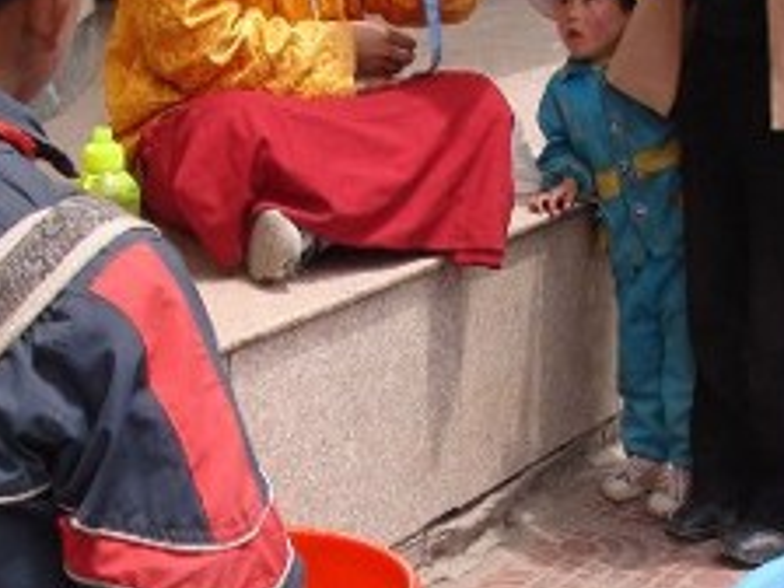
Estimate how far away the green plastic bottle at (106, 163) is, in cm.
407.8
